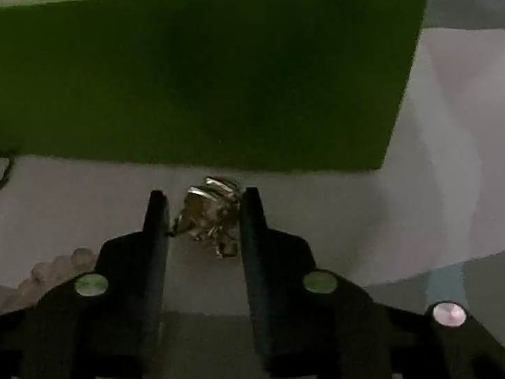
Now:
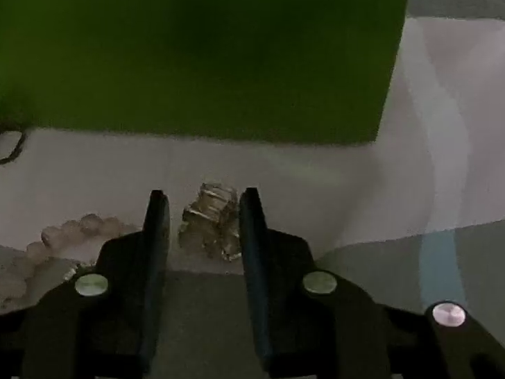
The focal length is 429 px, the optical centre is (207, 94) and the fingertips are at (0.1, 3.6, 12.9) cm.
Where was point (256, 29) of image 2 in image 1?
[255, 59]
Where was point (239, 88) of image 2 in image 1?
[239, 117]
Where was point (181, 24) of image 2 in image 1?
[174, 54]
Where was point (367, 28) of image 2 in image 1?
[377, 56]
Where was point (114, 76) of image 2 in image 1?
[104, 106]
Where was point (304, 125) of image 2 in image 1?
[307, 153]
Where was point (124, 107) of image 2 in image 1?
[116, 136]
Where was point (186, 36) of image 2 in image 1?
[183, 63]
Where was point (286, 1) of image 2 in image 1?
[287, 30]
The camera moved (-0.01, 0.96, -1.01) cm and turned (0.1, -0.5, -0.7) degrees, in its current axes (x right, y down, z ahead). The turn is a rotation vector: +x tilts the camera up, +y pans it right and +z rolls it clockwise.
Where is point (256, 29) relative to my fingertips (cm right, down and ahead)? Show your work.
Same point in image 1: (255, 59)
Lens distortion: small
Without the rotation = (255, 59) rotated by (-0.1, 0.5, 0.7) degrees = (259, 60)
Shift in y = 60 - 29 = 31 px
Pixels from centre = 60 - 94 = -34 px
Depth = (focal length * move down - pixels from centre * move ahead) / shift = (429 * 0.96 - (-34) * (-1.01)) / 31 = (411.84 - 34.34) / 31 = 377.5 / 31 = 12.2 cm
Right of the camera = (x - centre x) * depth / focal length = (256 - 207) * 12.2 / 429 = 1.4 cm
Down from the camera = (y - centre y) * depth / focal length = (29 - 94) * 12.2 / 429 = -1.8 cm
From the fingertips = (right, down, depth) - fingertips = (1.4, -1.8, 12.2) - (0.1, 3.6, 12.9) = (1.3, -5.4, -0.7) cm
Is that point where the fingertips would close? no
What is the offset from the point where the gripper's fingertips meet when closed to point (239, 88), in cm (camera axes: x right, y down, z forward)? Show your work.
Same point in image 1: (239, 117)
Lens distortion: small
Without the rotation = (239, 117) rotated by (-0.1, 0.5, 0.7) degrees = (242, 118)
Shift in y = 118 - 88 = 30 px
Pixels from centre = 118 - 94 = 24 px
Depth = (focal length * move down - pixels from centre * move ahead) / shift = (429 * 0.96 - 24 * (-1.01)) / 30 = (411.84 - (-24.24)) / 30 = 436.08 / 30 = 14.5 cm
Right of the camera = (x - centre x) * depth / focal length = (239 - 207) * 14.5 / 429 = 1.1 cm
Down from the camera = (y - centre y) * depth / focal length = (88 - 94) * 14.5 / 429 = -0.2 cm
From the fingertips = (right, down, depth) - fingertips = (1.1, -0.2, 14.5) - (0.1, 3.6, 12.9) = (1.0, -3.8, 1.6) cm
Is that point where the fingertips would close? no
